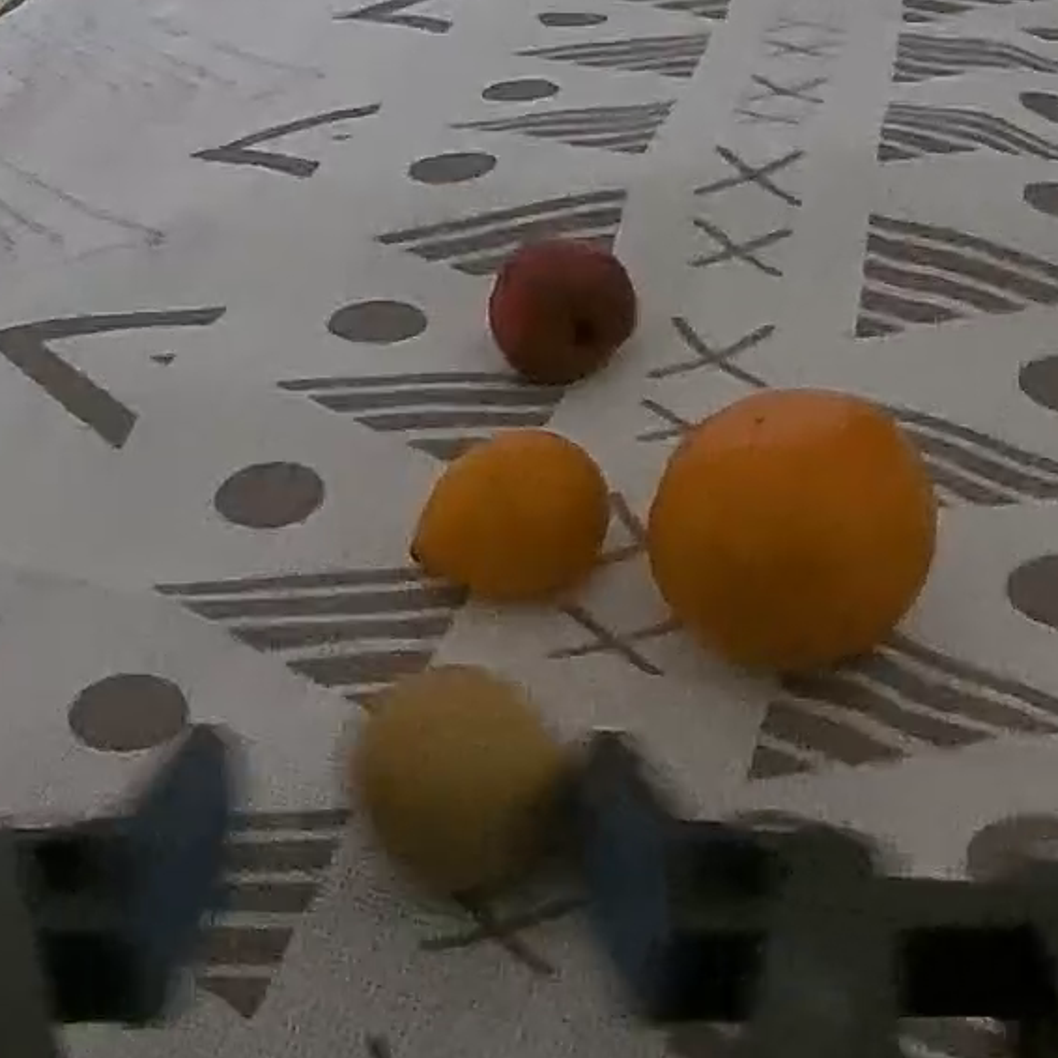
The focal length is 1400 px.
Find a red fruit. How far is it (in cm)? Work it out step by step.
Location: (563, 309)
Opposite edges: (496, 339), (627, 274)
Size in pixels = √((627 − 496)² + (339 − 274)²) = 146 px
Physical size ≈ 2.5 cm
Depth = focal length × physical size / size in pixels = 1400 × 2.5 / 146 = 24.0 cm
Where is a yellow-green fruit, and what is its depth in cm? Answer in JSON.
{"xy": [458, 763], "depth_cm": 13.4}
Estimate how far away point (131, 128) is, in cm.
35.1
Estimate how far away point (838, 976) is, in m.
0.07
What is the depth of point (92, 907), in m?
0.09
